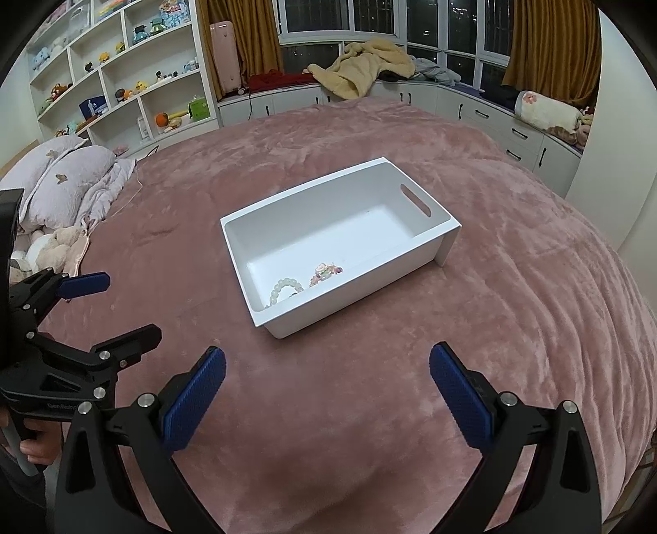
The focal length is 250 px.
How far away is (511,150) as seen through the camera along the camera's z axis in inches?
48.68

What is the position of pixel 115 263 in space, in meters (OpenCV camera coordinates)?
(-0.496, -0.021, 0.431)

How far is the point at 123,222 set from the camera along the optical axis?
512 mm

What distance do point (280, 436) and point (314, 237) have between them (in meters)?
0.320

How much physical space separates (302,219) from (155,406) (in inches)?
14.59

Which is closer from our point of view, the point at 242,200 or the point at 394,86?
the point at 242,200

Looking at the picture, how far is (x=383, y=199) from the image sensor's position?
1.500ft

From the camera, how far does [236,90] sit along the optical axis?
1.360 m

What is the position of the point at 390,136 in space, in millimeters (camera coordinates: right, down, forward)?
(168, -374, 605)

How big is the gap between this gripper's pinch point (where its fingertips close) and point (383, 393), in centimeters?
18.8

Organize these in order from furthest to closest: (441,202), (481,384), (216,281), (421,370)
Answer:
(441,202) → (216,281) → (421,370) → (481,384)

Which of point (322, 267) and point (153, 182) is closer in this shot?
point (322, 267)

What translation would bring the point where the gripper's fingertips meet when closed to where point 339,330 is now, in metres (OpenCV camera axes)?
(0.013, 0.041, 0.204)

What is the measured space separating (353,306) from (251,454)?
0.243 meters

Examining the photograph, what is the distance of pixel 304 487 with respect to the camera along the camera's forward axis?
203mm

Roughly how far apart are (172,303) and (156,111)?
129.0cm

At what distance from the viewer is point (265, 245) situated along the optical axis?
40.9 centimetres

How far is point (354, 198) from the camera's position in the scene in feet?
1.400

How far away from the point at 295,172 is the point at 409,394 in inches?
19.74

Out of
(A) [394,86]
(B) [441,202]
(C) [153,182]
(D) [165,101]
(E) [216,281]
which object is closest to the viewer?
(E) [216,281]

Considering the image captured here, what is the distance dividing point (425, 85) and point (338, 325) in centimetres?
217.8

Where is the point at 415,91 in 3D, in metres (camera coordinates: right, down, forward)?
(0.704, -1.481, 1.579)

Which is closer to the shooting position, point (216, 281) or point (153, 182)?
point (216, 281)

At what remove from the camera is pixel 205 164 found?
0.739 metres

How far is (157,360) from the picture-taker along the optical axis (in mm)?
315

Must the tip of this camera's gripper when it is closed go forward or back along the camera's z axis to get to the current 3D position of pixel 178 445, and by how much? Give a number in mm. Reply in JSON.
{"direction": "back", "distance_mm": 70}

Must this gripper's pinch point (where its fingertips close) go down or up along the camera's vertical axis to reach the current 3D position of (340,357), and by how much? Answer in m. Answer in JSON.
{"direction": "down", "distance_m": 0.070}
